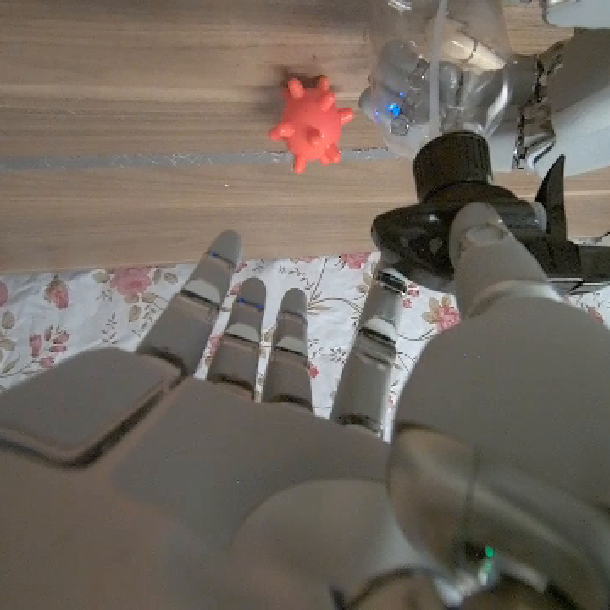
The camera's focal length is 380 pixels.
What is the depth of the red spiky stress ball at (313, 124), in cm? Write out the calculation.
Real span ≈ 5.1 cm
Opposite edges: (279, 116), (342, 131)
Span in the image = √((342 - 279)² + (131 - 116)²) = 65 px
Depth = focal length × real span / span in the image = 380 × 5.1 / 65 = 29.8 cm
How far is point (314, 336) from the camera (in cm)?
64.8
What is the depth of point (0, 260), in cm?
51.7
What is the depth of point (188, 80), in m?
0.29
